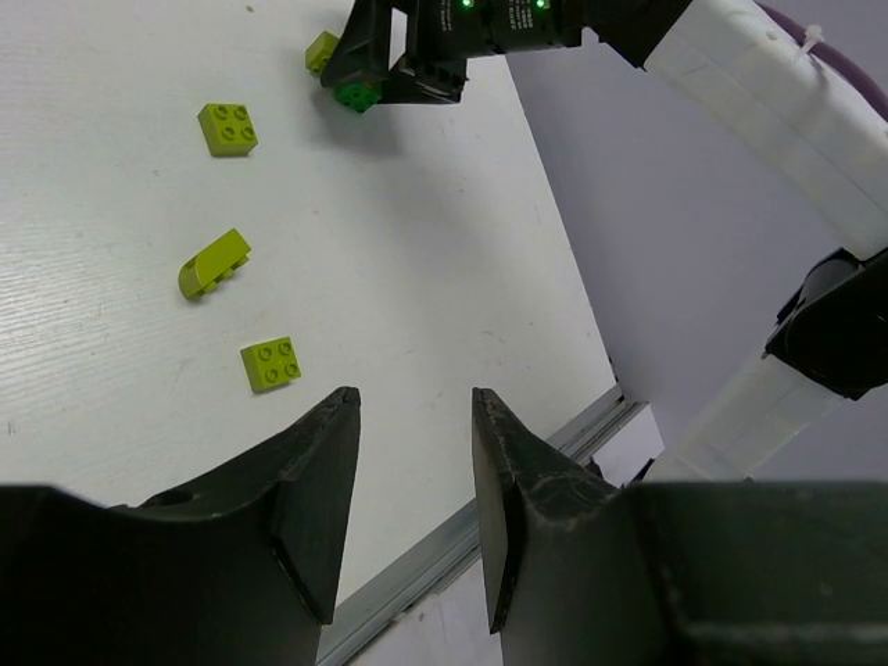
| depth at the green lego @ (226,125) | 399 mm |
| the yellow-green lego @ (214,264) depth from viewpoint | 362 mm |
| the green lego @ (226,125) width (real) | 35 mm |
